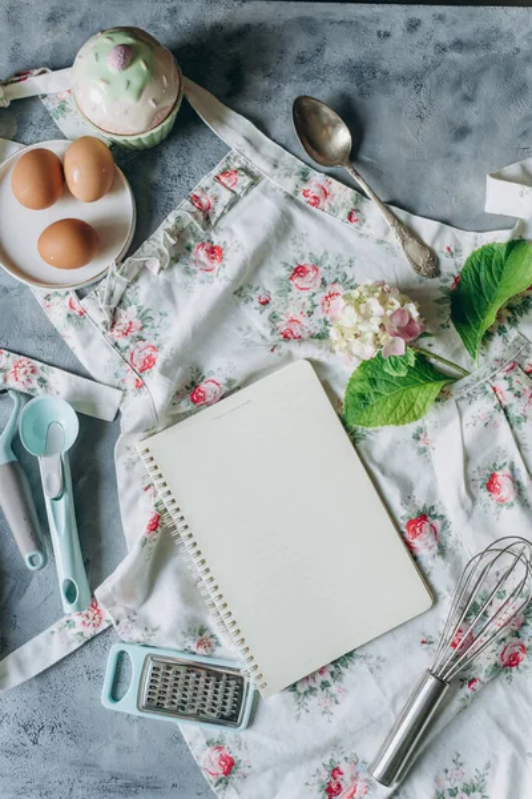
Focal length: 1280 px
Q1. What's the biggest dimension of the silver spoon at pixel column 337, row 153?
A1. around 17.6 centimeters

Q2. How long is the metal grater in reality?
A2. around 11.4 centimeters

Q3. Give your best guess for how wide the brown egg at pixel column 89, row 169 is.
A3. around 4.9 centimeters

Q4. Determine the physical width of the spiral notebook.
A4. around 14.8 centimeters

Q5. the depth at the metal grater?
A5. around 98.1 centimeters

Q6. Width of the ceramic lid with berry please.
A6. around 8.0 centimeters

Q7. Measured side to side, is the metal grater larger than 2.6 centimeters?
A7. yes

Q8. Determine the length of the teal measuring spoon at pixel column 56, row 480.
A8. around 16.6 centimeters

